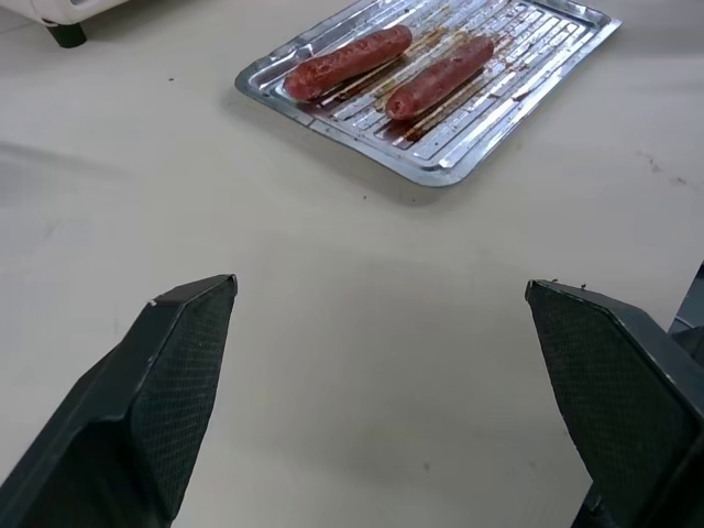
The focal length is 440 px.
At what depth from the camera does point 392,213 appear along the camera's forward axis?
0.638 feet

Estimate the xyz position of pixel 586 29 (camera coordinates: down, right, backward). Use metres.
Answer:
(-0.158, 0.159, -0.280)

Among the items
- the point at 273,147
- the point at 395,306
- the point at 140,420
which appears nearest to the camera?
the point at 140,420

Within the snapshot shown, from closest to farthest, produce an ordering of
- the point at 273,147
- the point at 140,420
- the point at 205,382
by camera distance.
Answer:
1. the point at 140,420
2. the point at 205,382
3. the point at 273,147

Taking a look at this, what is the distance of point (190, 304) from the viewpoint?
0.074 metres

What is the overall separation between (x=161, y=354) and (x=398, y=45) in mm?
256

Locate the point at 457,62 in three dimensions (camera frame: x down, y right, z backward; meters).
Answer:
(-0.118, 0.063, -0.245)

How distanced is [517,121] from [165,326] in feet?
0.696

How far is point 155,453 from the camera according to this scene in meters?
0.062

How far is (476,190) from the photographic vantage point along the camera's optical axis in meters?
0.201

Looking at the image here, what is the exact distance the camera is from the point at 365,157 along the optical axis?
0.216 meters

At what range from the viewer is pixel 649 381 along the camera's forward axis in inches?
2.44

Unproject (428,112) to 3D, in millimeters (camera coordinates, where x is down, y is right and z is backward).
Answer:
(-85, 44, -237)

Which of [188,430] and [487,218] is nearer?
[188,430]

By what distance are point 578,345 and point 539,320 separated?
1.6cm

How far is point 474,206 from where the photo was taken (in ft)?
0.638

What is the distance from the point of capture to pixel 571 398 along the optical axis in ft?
0.263

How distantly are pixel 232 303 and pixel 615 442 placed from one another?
0.263 feet

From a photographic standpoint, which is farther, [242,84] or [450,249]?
[242,84]

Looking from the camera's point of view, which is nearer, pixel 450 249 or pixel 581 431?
pixel 581 431

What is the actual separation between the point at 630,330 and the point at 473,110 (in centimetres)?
19.6

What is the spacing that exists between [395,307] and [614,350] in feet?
0.315

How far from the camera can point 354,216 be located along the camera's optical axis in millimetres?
194
